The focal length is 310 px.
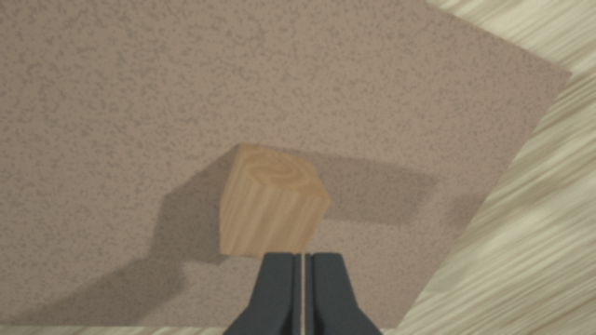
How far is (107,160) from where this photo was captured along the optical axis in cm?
10.8

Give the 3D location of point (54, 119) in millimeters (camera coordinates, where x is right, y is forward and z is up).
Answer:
(-77, 98, 15)

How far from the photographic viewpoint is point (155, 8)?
0.090 metres

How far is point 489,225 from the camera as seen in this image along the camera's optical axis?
0.223 metres

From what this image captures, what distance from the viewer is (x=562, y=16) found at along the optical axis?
6.14 inches

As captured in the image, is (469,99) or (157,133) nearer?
(157,133)

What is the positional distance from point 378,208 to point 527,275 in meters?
0.215

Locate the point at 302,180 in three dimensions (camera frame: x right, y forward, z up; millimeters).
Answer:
(1, 107, -4)

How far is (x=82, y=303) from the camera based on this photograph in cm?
13.5

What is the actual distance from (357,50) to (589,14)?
0.143 m

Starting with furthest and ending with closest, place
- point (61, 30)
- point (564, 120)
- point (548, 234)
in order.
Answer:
point (548, 234)
point (564, 120)
point (61, 30)

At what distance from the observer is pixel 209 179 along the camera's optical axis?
0.120 m

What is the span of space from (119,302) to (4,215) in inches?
2.30

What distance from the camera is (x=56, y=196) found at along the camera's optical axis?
11.0 cm

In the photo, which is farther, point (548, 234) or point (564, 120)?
point (548, 234)

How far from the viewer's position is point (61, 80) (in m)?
0.093

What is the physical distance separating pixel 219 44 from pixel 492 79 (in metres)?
0.108
